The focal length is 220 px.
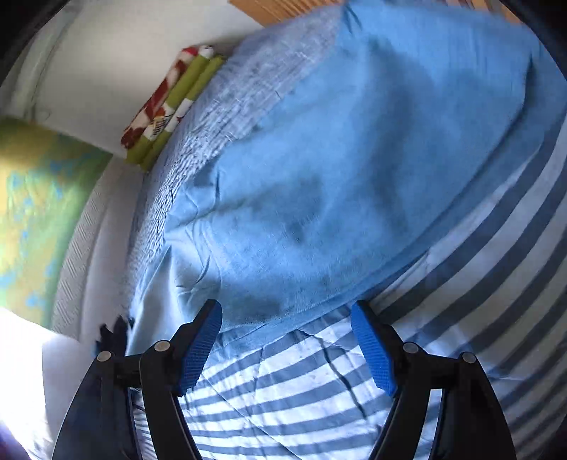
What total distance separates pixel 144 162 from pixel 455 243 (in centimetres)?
150.7

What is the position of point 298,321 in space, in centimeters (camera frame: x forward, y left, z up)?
(14.1, -1.0, -5.3)

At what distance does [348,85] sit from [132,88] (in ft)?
5.141

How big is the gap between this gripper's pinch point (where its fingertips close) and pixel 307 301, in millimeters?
16

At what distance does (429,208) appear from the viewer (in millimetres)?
100

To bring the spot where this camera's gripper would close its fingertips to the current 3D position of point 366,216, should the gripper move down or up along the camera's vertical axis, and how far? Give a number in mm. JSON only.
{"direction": "up", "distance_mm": 53}

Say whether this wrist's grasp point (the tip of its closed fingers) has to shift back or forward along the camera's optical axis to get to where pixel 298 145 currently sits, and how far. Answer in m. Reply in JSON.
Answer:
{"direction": "forward", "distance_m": 0.051}

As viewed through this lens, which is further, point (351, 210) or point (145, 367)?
point (351, 210)

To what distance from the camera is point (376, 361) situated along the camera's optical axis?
2.99 inches

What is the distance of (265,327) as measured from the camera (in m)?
0.157

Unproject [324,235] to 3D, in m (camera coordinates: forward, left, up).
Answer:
(0.140, -0.026, 0.005)

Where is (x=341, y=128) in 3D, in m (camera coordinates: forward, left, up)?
(0.150, -0.045, 0.090)

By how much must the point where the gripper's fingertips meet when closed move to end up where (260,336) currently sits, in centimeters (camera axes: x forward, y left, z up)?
(3.1, 1.9, -3.7)

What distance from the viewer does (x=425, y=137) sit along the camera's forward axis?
0.106 metres

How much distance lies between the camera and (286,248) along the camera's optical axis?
6.13 inches

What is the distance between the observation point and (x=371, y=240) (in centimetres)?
11.8

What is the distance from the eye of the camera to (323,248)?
13.8 centimetres

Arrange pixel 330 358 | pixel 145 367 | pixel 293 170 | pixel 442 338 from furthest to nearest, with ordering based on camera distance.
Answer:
pixel 293 170
pixel 330 358
pixel 442 338
pixel 145 367

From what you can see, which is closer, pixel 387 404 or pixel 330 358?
pixel 387 404

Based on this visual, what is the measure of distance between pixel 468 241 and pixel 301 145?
0.150m

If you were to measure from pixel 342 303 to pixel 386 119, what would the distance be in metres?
0.129

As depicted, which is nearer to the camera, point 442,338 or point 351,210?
point 442,338

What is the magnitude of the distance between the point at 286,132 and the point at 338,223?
120mm

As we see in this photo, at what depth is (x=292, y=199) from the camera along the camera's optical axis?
0.553ft

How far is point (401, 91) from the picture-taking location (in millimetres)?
120

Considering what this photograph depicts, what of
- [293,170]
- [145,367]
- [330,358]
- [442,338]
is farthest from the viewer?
[293,170]

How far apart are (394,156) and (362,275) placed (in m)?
0.078
